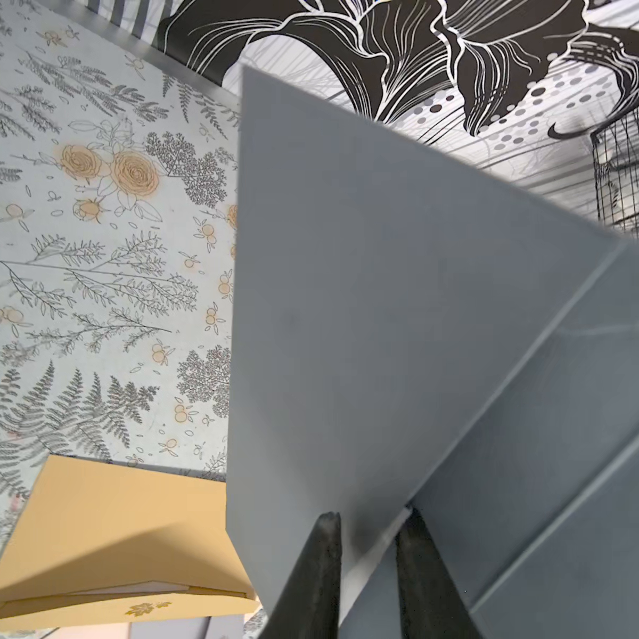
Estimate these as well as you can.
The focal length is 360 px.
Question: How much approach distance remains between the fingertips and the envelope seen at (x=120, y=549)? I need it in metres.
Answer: Roughly 0.131 m ahead of the tips.

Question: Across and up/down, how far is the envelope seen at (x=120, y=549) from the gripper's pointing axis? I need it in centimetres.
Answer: In the tool frame, pointing the fingers straight at the envelope seen at (x=120, y=549) calls for a shift of 20.9 cm to the left and 21.5 cm down.

